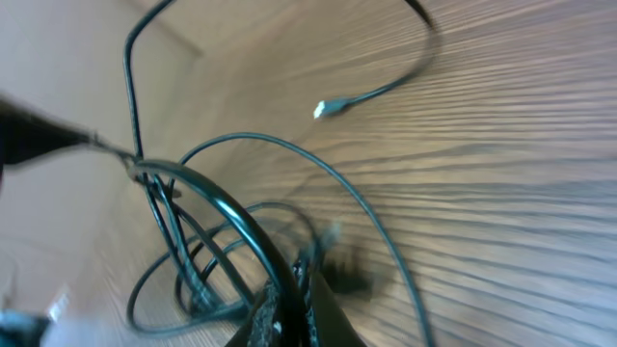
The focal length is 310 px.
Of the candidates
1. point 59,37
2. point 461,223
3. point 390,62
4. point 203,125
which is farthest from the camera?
point 59,37

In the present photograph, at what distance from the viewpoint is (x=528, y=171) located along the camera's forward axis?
15.8 cm

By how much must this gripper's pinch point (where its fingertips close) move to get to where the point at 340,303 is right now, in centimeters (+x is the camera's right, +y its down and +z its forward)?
(2.3, 4.9, 10.6)

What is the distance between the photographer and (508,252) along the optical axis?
148 mm

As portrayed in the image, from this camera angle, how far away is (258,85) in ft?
1.50

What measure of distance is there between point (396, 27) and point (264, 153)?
0.18 m

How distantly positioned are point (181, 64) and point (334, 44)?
667 mm

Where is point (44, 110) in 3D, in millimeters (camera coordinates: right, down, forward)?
(-597, -141, 709)

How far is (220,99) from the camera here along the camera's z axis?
551mm

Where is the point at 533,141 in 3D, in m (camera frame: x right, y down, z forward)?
(0.119, -0.016, 0.162)

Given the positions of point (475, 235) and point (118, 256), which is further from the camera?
point (118, 256)

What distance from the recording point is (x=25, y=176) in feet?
2.29

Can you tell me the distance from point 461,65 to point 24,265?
0.94 metres

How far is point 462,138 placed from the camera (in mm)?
192

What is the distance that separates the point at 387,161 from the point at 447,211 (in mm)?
61

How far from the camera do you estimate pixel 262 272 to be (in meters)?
0.27

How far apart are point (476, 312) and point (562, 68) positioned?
0.450 ft

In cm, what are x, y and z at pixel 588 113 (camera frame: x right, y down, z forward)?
(13.7, -2.8, 15.0)

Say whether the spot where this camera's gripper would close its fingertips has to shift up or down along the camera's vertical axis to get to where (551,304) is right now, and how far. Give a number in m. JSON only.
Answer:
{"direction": "down", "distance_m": 0.020}

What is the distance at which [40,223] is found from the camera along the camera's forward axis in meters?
0.72

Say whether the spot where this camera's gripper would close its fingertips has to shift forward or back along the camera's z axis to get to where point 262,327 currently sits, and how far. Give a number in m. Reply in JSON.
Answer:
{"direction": "back", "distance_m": 0.033}

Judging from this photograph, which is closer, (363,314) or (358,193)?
(363,314)

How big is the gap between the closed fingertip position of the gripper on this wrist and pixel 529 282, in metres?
0.11

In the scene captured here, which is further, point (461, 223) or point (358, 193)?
point (358, 193)

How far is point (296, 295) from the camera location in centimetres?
7.8

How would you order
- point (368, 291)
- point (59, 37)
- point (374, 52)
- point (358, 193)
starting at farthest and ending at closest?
point (59, 37) > point (374, 52) > point (358, 193) > point (368, 291)

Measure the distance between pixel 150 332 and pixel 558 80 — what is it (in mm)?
437
